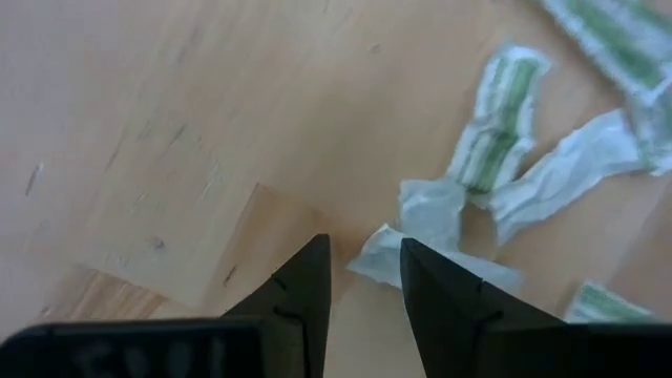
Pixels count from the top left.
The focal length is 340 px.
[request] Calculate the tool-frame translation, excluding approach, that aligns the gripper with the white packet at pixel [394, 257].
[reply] right by 0.3 in / down by 0.2 in
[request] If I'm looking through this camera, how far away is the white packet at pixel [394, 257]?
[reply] around 4.5 in
